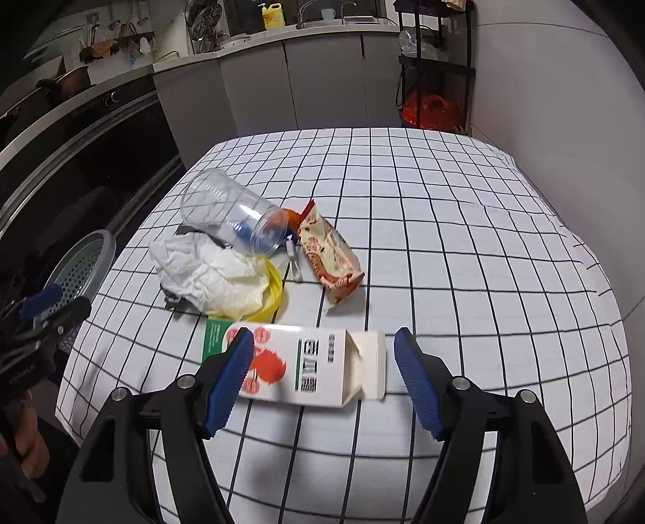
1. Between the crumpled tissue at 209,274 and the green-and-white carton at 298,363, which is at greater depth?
The crumpled tissue.
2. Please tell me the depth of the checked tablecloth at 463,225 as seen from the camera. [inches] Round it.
10 inches.
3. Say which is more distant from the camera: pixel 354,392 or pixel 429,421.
Pixel 354,392.
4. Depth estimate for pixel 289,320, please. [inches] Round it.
8 inches.
